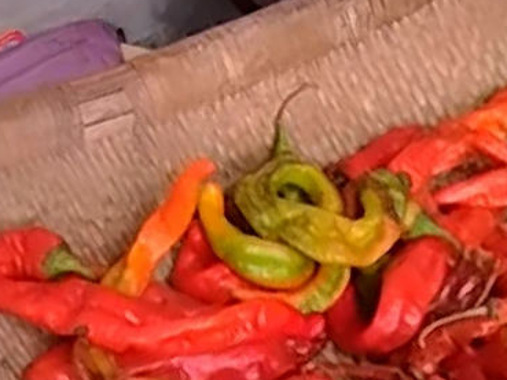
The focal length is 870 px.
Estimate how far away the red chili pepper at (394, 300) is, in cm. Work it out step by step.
Endpoints: (332, 340), (453, 250)
Actual size ≈ 8.1 cm
Size in pixels = √((453 - 332)² + (340 - 250)²) = 151 px
Distance from the camera = focal length × actual size / size in pixels = 870 × 8.1 / 151 = 46.7 cm
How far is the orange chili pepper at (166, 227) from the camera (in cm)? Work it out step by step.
Endpoints: (213, 162), (118, 290)
Actual size ≈ 8.6 cm
Size in pixels = √((213 - 118)² + (290 - 162)²) = 159 px
Distance from the camera = focal length × actual size / size in pixels = 870 × 8.6 / 159 = 47.1 cm
